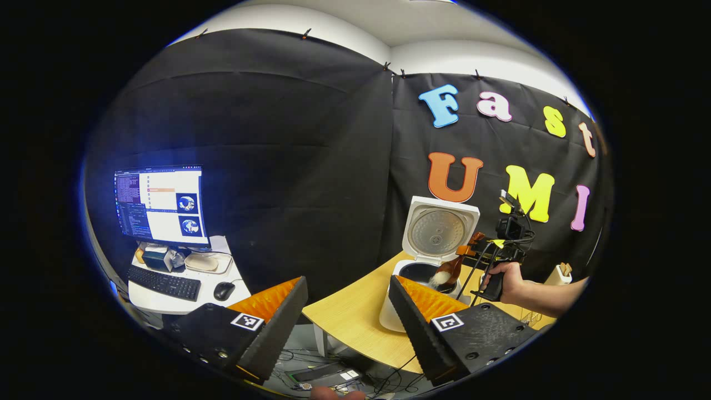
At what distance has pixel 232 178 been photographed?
1.831 feet

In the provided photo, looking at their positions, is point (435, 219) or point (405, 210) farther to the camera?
point (405, 210)

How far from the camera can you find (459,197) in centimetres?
82.5

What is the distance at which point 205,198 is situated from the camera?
498 millimetres

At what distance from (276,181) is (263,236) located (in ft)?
0.92

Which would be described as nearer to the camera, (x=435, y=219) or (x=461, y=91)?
(x=435, y=219)

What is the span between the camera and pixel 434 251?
54.3 centimetres

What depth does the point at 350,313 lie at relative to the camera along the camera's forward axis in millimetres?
442

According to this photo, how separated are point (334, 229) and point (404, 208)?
43.4 centimetres

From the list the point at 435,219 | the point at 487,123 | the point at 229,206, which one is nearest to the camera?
the point at 435,219

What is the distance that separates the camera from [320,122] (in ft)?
2.38

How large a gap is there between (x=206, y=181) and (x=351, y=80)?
0.90m

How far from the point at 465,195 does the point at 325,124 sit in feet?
2.68

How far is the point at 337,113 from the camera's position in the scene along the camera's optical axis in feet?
2.50

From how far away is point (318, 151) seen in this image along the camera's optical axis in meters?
0.76

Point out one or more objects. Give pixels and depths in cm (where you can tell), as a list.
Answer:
- wooden spoon (452, 268)
- white holder (557, 275)
- white rice cooker (392, 315): 33.4 cm

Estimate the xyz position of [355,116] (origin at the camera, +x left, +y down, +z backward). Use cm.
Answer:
(-0.5, -50.5, -82.5)

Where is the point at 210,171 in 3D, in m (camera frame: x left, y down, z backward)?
(0.539, -0.127, -0.492)
